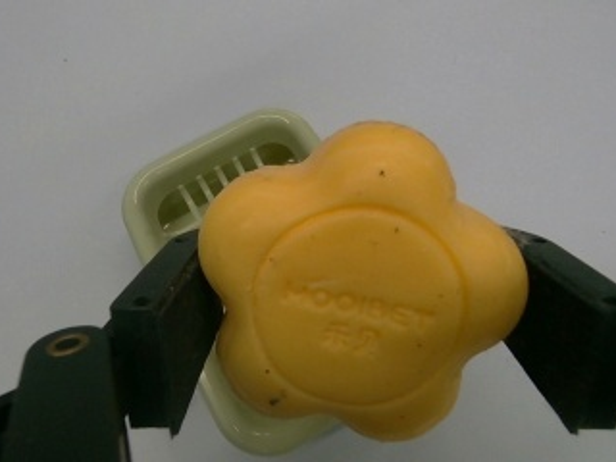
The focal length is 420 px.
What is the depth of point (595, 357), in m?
0.067
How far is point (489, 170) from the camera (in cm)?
20.1
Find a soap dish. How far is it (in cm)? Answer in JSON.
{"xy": [172, 189], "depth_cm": 17.9}
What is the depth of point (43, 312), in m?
0.185
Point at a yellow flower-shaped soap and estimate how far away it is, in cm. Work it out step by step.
Pixel: (364, 274)
Opposite edges: (233, 384), (459, 202)
Apparent span = sqrt((459 - 233)^2 + (384 - 202)^2) = 290 px
Physical span: about 5.1 cm
Depth = focal length * physical span / apparent span = 420 * 5.1 / 290 = 7.4 cm
